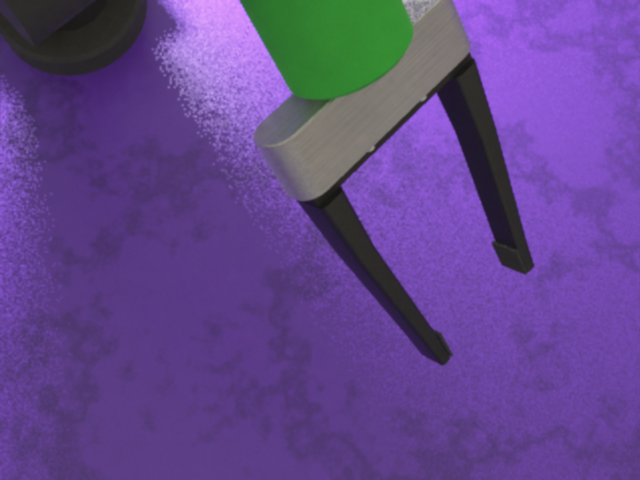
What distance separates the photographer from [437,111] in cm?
91.9

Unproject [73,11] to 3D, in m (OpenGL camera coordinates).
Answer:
(-0.208, 0.193, -0.848)

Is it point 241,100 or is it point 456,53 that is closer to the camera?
point 456,53

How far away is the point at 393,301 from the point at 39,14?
0.490 metres

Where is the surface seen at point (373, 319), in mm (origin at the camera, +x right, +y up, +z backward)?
(46, -69, -870)

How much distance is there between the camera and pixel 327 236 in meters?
0.444

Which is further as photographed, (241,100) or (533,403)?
(241,100)

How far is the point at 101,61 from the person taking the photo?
2.991 ft

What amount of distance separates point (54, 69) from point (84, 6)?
8.0 centimetres

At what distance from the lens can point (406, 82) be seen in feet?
1.394

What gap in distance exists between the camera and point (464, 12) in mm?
944

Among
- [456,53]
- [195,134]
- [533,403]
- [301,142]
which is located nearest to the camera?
[301,142]

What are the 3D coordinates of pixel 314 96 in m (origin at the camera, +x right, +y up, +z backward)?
(-0.002, 0.058, -0.402)

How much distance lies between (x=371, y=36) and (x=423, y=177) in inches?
20.59

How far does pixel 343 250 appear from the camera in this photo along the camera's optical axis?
1.456 ft

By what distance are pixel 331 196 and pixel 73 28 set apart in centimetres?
55.1

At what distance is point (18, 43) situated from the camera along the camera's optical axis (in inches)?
35.29

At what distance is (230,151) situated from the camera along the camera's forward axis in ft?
2.980

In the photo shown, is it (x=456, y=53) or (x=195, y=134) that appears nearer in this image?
(x=456, y=53)

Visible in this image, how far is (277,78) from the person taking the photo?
36.48 inches

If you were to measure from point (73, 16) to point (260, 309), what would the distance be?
0.977 ft

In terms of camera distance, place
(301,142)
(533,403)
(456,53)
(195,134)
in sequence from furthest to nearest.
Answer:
(195,134) → (533,403) → (456,53) → (301,142)
